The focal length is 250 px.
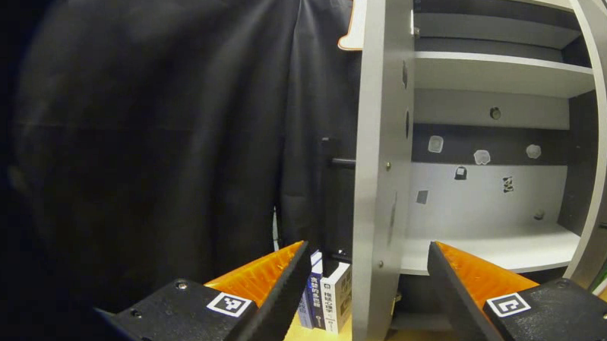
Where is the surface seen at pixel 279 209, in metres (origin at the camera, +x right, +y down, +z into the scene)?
(-0.080, 0.138, 0.758)

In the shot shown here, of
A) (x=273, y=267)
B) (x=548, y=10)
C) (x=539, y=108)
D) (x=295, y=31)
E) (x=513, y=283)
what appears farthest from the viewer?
(x=295, y=31)

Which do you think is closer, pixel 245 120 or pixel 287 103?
pixel 245 120

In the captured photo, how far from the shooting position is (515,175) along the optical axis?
45.8cm

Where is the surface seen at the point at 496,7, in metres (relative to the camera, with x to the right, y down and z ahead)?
(0.369, -0.376, 0.265)

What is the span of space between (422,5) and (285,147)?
0.57m

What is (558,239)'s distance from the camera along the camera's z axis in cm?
31.8

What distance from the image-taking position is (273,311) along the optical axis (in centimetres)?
8.9

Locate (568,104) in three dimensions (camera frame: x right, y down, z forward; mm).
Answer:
(694, -178, 329)

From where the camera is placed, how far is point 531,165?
428 mm

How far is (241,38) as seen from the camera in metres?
0.52

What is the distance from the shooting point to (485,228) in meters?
0.52

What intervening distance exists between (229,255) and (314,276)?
0.785 feet

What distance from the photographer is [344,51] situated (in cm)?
65.2

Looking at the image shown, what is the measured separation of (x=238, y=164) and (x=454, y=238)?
0.57 m

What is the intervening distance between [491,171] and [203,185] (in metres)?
0.71

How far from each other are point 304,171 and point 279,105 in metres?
0.23

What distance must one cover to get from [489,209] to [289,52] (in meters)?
0.81

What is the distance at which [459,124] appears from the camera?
0.52 metres

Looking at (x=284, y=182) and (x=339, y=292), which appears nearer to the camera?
(x=339, y=292)

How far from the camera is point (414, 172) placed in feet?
1.99

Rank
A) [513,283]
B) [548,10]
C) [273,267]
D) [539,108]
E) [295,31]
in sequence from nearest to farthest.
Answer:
[513,283] < [273,267] < [548,10] < [539,108] < [295,31]
